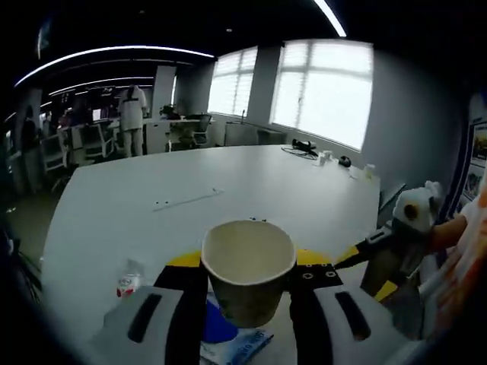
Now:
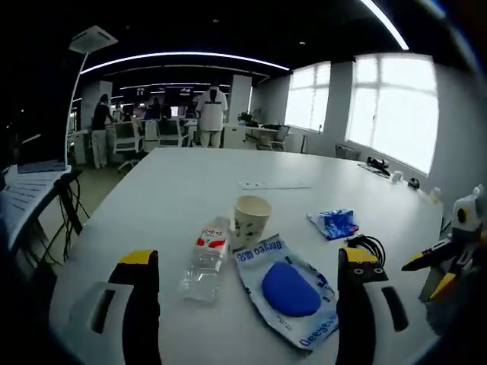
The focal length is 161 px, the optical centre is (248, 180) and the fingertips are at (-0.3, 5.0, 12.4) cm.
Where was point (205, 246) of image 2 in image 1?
[121, 297]
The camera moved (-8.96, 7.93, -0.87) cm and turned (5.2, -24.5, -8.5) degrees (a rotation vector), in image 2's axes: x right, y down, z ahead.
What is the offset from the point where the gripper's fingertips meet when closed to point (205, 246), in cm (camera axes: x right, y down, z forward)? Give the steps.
In image 1: (121, 297)
Lens distortion: too large to triangulate
Depth by eye ~ 21.3 cm
Right of the camera ~ -6.3 cm
Down from the camera ~ 9.6 cm
Offset = (right, down, depth) - fingertips = (-6.3, 9.6, 21.3) - (-0.3, 5.0, 12.4) = (-6.0, 4.6, 8.9) cm
Would the fingertips close on that exact spot? no
